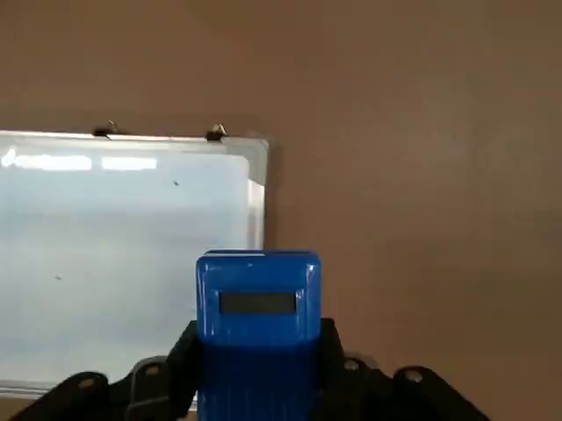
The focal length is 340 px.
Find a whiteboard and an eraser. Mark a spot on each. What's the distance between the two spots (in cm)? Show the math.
Whiteboard: pixel (124, 254), depth ≈ 36.1 cm
Eraser: pixel (257, 303), depth ≈ 13.0 cm
Offset in the image plane ≈ 16.0 cm
Depth offset = 36.1 − 13.0 = 23.1 cm
Distance = √(offset in the image plane² + depth offset²) = √(16.0² + 23.1²) = 28.1 cm
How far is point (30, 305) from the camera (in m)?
0.372
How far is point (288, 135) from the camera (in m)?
0.347
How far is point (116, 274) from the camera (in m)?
0.364
